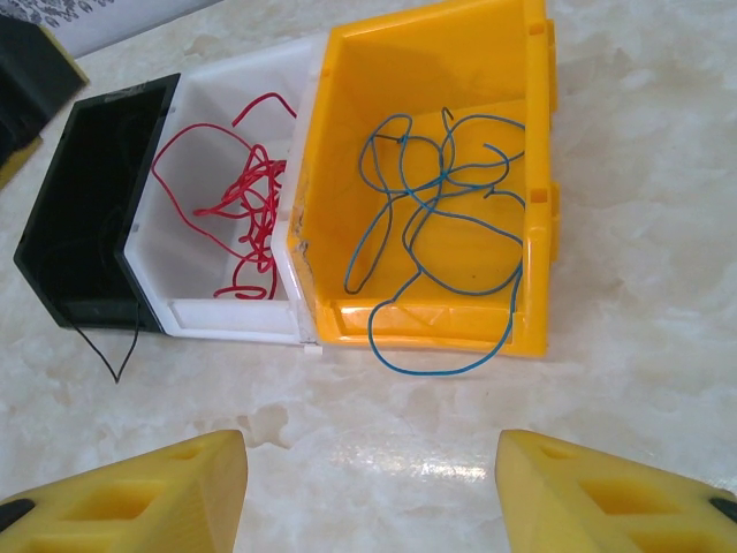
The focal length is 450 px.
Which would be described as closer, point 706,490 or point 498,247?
point 706,490

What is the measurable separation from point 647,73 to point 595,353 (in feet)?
0.557

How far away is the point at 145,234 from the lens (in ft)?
0.919

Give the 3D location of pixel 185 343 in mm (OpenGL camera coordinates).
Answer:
(-137, -47, -338)

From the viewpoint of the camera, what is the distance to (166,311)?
293mm

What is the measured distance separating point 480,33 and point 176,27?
0.403 meters

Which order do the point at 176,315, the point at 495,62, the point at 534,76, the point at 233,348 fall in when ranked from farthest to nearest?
the point at 233,348 → the point at 176,315 → the point at 495,62 → the point at 534,76

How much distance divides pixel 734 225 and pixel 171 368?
359 mm

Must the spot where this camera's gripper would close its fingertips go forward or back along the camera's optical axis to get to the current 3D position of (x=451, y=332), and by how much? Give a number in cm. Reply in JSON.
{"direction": "forward", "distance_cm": 12.9}

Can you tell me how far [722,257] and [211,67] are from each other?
0.322 m

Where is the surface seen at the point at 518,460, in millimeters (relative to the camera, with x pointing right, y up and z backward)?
(27, -32, -81)

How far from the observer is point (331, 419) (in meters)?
0.271

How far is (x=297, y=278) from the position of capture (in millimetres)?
236

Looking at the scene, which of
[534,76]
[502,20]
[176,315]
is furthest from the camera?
[176,315]

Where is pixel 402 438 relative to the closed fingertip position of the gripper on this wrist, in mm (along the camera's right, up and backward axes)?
(18, -52, -157)

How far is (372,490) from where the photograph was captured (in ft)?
0.813

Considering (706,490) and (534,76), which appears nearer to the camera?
(706,490)

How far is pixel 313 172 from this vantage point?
0.235m

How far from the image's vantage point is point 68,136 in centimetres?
35.6

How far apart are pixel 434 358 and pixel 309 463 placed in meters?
0.097

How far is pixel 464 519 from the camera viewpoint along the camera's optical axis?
22.5 centimetres

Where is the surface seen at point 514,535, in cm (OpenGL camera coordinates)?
(2.7, -4.8, -8.4)

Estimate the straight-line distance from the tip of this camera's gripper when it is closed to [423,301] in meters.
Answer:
0.136

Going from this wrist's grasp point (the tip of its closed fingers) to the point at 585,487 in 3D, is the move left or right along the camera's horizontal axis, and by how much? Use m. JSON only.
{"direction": "right", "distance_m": 0.033}

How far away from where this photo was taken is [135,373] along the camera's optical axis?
0.350 meters

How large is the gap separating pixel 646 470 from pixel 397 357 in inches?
7.82
